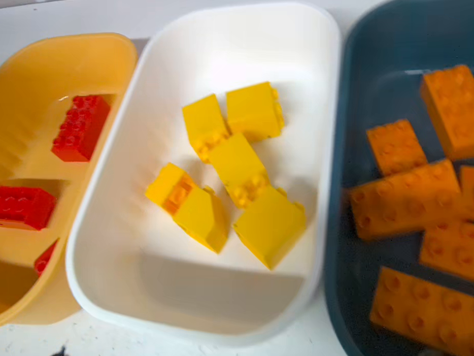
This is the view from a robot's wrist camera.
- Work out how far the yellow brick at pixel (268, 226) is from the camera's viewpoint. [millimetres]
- 232 mm
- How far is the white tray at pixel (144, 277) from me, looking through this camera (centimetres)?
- 27.1 cm
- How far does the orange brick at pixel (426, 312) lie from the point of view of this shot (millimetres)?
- 197 mm
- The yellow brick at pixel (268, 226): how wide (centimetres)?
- 3.9 cm
